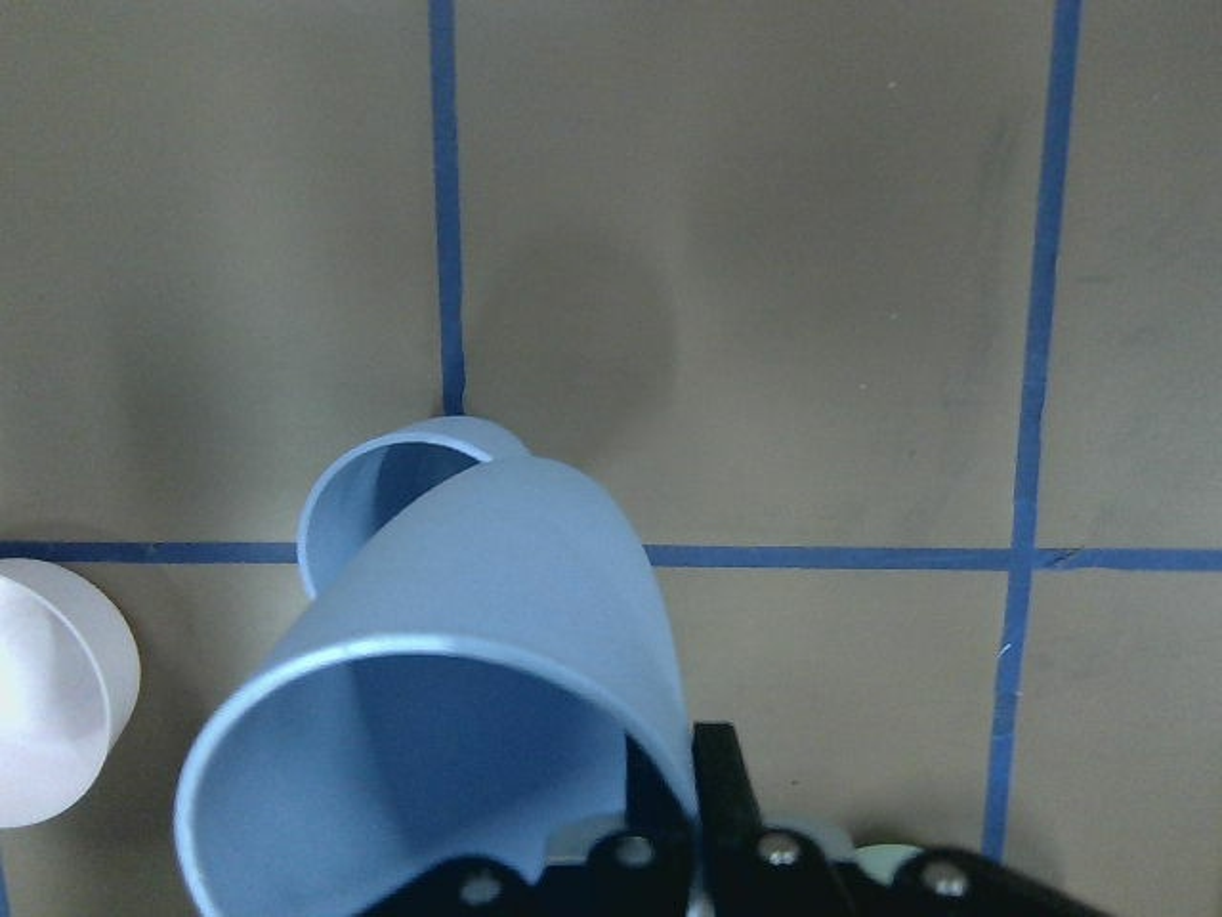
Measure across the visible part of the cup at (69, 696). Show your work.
True span ≈ 10.6 cm
Opposite edges: (69, 572), (69, 805)
Span in the image = 805 - 572 = 233 px
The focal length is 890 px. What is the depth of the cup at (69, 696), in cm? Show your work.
Distance from the camera = focal length * true span / span in the image = 890 * 10.6 / 233 = 40.5 cm
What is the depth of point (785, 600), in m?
0.39
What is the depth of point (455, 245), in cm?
36.3
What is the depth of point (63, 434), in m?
0.39
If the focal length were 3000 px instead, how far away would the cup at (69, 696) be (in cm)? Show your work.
Distance from the camera = focal length * true span / span in the image = 3000 * 10.6 / 233 = 136.5 cm
